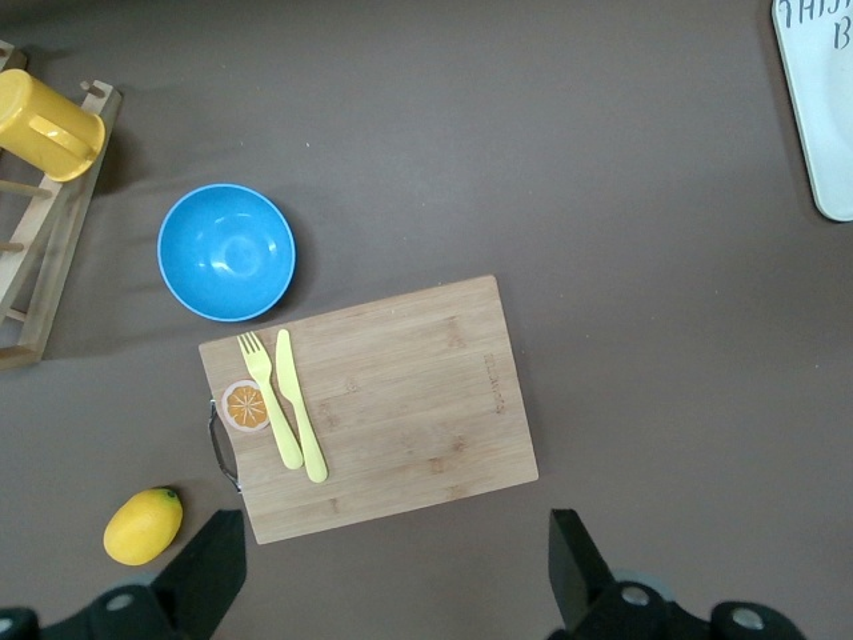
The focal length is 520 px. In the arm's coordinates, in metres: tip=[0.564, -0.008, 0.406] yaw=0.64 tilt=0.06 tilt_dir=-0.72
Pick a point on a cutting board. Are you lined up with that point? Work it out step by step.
Cutting board: pixel (409, 379)
Going straight down, the gripper lands at: (416, 330)
Offset right in the image ≈ -0.009 m
Offset up in the image ≈ -0.053 m
Image right, in the arm's axes = (cos(yaw), sin(yaw)) = (cos(0.64), sin(0.64)) = (0.802, 0.597)
Image up, in the arm's axes = (-sin(yaw), cos(yaw)) = (-0.597, 0.802)
Move = offset right × image right + offset up × image up = -0.009 × (0.802, 0.597) + (-0.053) × (-0.597, 0.802) = (0.024, -0.048) m
New position = tip + move = (0.564, -0.008) + (0.024, -0.048) = (0.588, -0.056) m
Length of the move = √(0.024² + (-0.048)²) = 0.054 m
Lined up (within 0.02 m)? 0.054 ≥ 0.02, so no
